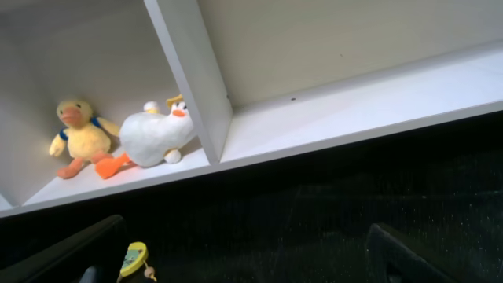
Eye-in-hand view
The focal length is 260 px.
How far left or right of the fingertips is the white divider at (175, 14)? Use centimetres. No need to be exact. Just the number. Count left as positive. 9
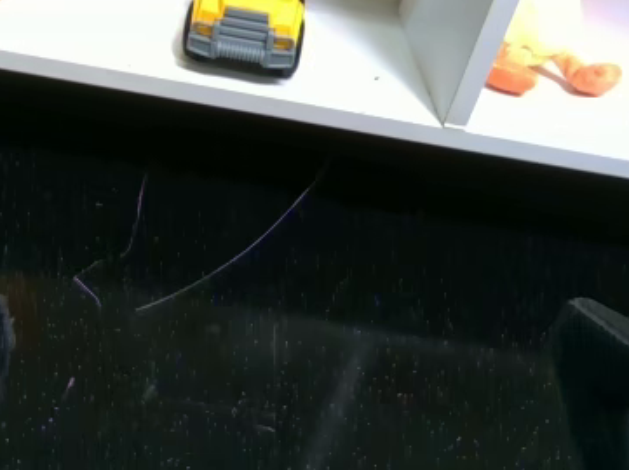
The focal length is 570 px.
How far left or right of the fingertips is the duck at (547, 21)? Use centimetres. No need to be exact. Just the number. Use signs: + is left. -16
